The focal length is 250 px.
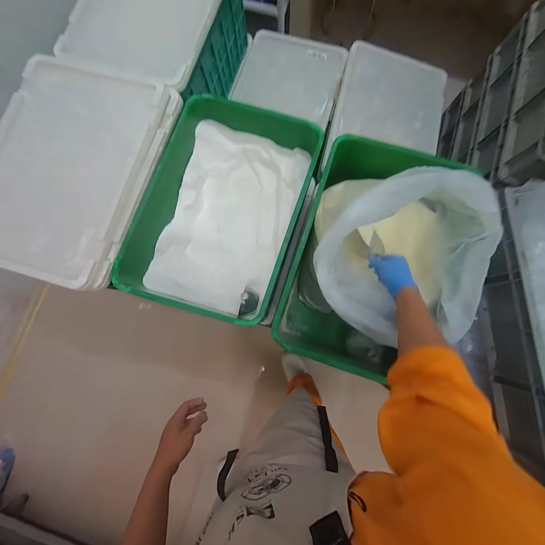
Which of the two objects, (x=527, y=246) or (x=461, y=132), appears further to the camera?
(x=461, y=132)

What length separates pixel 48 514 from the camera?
4.351ft

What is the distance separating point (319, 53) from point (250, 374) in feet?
5.046

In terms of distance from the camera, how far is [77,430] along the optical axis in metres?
1.528

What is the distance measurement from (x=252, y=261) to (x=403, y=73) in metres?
1.029

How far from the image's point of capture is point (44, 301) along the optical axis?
144.9 centimetres

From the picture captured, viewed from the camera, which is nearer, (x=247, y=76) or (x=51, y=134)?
(x=51, y=134)

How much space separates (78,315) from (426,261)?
1.910m

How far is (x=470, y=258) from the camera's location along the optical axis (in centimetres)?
52.3

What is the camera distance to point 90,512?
1.417 meters

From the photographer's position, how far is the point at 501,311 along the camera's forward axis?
60.0 centimetres

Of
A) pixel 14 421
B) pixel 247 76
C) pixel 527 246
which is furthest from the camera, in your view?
pixel 14 421

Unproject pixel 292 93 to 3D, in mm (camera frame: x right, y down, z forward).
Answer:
(94, -850, 1166)

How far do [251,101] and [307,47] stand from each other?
1.084 ft

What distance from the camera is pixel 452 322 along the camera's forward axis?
0.530m

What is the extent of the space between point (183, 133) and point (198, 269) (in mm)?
419

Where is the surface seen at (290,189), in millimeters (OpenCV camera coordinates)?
(63, -281, 835)

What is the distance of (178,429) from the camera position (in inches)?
20.16

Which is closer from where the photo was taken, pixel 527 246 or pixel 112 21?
pixel 527 246

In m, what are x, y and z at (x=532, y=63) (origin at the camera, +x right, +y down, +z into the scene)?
(0.773, -0.622, 0.731)

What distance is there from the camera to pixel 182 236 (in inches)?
33.38

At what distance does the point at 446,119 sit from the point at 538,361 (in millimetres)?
1203

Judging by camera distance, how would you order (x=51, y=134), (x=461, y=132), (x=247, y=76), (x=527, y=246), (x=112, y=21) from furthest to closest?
(x=247, y=76)
(x=461, y=132)
(x=112, y=21)
(x=51, y=134)
(x=527, y=246)
